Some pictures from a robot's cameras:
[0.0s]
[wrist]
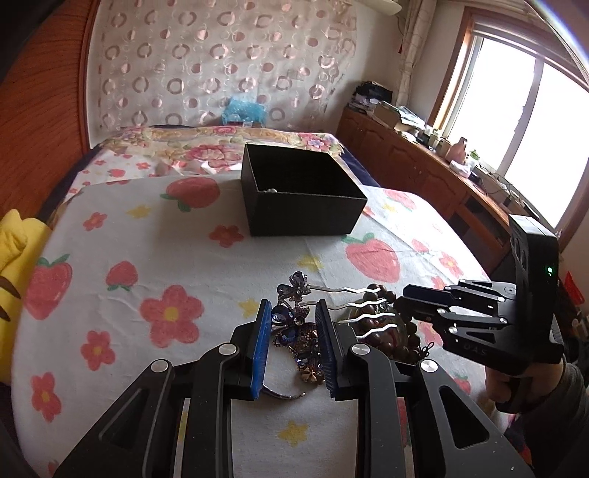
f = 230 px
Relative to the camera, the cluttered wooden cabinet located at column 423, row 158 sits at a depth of 1.265 m.
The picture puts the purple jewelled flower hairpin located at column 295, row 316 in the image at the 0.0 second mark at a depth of 0.123 m.
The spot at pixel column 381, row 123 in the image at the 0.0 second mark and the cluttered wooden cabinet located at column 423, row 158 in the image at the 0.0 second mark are 0.553 m apart.
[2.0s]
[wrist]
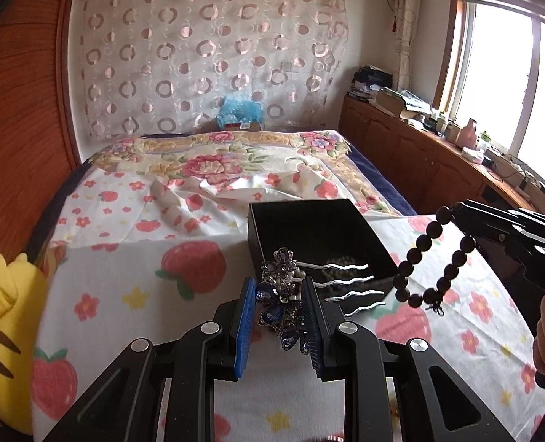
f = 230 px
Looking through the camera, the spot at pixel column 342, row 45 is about 1.588 m away.
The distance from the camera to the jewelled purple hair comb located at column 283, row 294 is 0.123 m.
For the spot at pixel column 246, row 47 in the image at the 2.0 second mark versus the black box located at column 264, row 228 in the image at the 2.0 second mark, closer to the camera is the black box located at column 264, row 228 in the image at the 2.0 second mark.
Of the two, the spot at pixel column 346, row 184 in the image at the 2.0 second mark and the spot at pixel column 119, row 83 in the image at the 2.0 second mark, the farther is the spot at pixel column 119, row 83 in the image at the 2.0 second mark.
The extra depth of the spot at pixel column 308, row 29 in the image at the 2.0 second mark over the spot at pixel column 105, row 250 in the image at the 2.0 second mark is 1.198 m.
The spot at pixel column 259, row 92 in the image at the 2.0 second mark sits 1.786 m from the camera.
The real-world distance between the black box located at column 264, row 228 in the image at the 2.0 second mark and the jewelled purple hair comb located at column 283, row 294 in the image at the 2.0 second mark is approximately 0.152 m.
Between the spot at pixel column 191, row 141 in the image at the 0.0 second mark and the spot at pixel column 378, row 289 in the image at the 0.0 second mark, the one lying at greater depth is the spot at pixel column 191, row 141 in the image at the 0.0 second mark.
